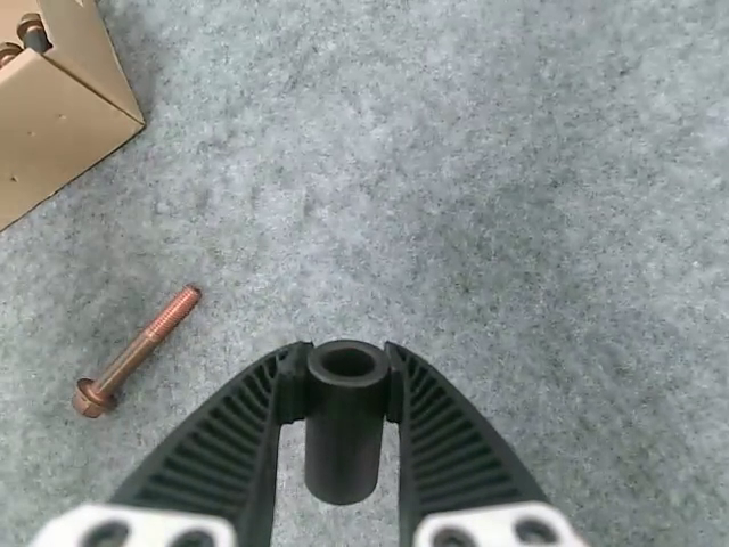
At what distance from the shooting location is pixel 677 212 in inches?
7.72

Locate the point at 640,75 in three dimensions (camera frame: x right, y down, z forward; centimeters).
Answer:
(11.5, -7.8, 21.1)

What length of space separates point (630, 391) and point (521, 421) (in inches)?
1.57

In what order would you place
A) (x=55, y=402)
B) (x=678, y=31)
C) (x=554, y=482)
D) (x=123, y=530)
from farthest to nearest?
(x=55, y=402) → (x=678, y=31) → (x=554, y=482) → (x=123, y=530)

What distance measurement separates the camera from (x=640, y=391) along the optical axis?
7.33 inches

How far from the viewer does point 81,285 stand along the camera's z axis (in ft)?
0.876

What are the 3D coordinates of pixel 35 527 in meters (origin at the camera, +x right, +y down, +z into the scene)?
(-0.152, 0.123, 0.243)

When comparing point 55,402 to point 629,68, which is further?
point 55,402

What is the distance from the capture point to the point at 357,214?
23.3 centimetres

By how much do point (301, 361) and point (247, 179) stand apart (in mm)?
150

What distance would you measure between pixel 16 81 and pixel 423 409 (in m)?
0.220

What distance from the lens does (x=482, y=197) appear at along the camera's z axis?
219 millimetres

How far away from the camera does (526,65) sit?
226 mm

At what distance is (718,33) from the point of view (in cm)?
20.6

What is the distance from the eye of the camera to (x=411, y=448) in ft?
0.313

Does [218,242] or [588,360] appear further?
[218,242]

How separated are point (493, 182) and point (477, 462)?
151 mm
